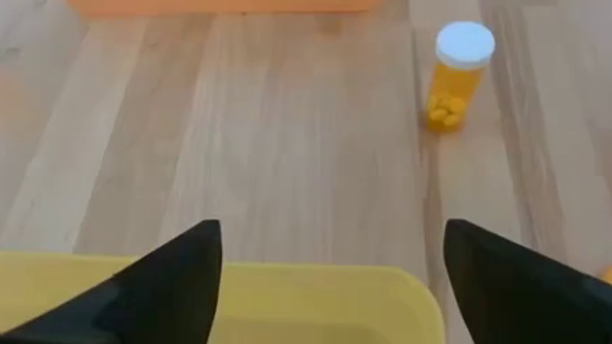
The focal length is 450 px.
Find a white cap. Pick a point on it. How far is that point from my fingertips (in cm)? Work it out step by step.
Where the fingertips would meet: pixel (337, 242), depth ~ 11.0 cm
White cap: pixel (465, 40), depth ~ 21.0 cm
Ahead = object depth - fingertip depth = 21.0 - 11.0 = 10.0 cm
Right of the fingertips ~ 7.0 cm
Down from the fingertips ~ -7.7 cm
Distance = sqrt(ahead**2 + right**2 + down**2) = sqrt(10.0**2 + 7.0**2 + (-7.7)**2) = 14.4 cm
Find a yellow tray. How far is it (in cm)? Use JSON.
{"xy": [326, 340], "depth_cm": 20.7}
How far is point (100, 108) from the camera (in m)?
0.291
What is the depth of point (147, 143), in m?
0.273
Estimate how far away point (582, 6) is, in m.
0.296
